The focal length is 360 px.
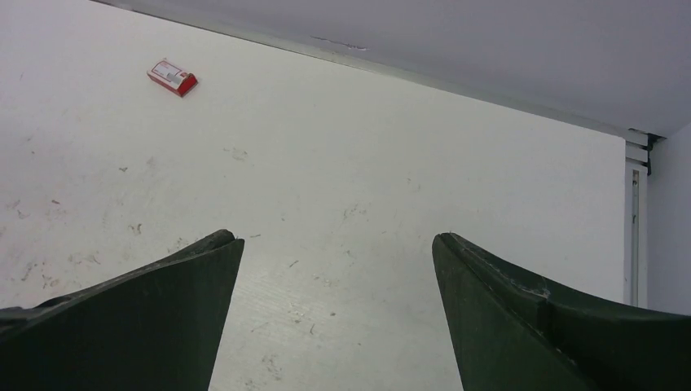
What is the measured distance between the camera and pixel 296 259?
427mm

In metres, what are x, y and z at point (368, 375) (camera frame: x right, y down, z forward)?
(0.027, 0.191, 0.372)

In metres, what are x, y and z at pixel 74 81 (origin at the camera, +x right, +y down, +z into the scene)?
(-0.428, -0.182, 0.557)

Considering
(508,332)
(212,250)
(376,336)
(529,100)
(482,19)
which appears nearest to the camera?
(508,332)

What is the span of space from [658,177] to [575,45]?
8.68 inches

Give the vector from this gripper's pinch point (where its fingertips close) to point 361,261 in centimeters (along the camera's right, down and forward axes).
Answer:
(2.5, 6.2, 27.6)

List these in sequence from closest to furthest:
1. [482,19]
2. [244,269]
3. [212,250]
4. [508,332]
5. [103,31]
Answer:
1. [508,332]
2. [212,250]
3. [244,269]
4. [482,19]
5. [103,31]

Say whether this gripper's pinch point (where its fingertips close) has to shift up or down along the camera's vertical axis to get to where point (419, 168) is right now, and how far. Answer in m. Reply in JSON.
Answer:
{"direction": "up", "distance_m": 0.055}

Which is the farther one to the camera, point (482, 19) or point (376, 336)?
point (482, 19)

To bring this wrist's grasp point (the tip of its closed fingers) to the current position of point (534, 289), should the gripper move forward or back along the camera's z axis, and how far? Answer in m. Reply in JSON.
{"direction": "back", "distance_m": 0.066}

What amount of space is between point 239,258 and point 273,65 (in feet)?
1.57

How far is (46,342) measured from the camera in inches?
2.09

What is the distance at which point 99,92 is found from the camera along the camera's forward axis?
0.55 m

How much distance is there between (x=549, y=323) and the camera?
68 mm

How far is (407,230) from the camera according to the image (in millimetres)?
442

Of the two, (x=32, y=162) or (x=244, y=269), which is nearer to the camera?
(x=244, y=269)

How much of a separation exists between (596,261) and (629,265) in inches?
1.67

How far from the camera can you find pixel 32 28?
2.003 ft

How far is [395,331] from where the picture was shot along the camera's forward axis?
0.39m

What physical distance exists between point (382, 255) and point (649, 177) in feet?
1.31

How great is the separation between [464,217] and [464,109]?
174 mm

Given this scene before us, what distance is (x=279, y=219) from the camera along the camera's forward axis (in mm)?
451

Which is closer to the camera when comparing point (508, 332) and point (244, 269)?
point (508, 332)

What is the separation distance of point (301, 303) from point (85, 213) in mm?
310

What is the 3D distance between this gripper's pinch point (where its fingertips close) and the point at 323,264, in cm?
28.3

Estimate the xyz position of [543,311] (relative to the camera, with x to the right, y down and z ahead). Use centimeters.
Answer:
(4.0, 2.3, 7.0)

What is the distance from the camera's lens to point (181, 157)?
1.615 ft
